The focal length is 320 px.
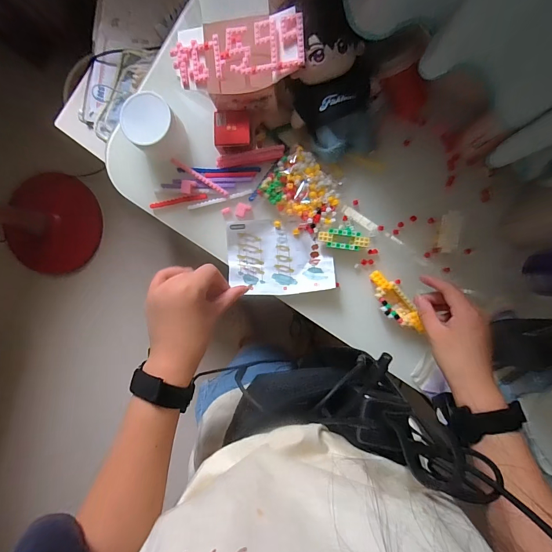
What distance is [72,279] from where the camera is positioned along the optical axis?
4.566ft

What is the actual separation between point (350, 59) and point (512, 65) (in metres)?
0.183

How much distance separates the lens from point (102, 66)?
2.322 feet

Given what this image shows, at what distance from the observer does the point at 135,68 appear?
2.188 ft

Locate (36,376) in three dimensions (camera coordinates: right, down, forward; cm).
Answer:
(-112.5, 46.9, 147.5)

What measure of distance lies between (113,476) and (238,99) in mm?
471

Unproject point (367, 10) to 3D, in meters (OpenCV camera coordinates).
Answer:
(0.101, -0.296, 0.372)

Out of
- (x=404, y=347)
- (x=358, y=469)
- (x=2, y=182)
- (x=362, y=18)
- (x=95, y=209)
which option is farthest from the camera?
(x=2, y=182)

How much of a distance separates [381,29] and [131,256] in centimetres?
130.0

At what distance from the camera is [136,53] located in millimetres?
670

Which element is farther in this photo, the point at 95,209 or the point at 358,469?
the point at 95,209

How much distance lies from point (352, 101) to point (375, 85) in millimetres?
42

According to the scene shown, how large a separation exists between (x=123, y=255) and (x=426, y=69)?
1.334 m

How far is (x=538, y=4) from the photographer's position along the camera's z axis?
12.40 inches

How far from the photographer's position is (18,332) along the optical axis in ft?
4.955

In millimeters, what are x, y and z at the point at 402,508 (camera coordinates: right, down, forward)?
(84, 155, 216)

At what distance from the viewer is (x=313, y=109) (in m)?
0.466

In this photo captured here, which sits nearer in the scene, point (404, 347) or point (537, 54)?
point (537, 54)

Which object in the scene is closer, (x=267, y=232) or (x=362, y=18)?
(x=362, y=18)

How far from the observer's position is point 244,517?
0.199 m

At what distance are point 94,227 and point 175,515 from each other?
135.4 cm

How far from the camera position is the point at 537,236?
0.442 meters

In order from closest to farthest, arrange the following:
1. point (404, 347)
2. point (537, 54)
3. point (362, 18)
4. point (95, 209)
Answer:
1. point (537, 54)
2. point (362, 18)
3. point (404, 347)
4. point (95, 209)
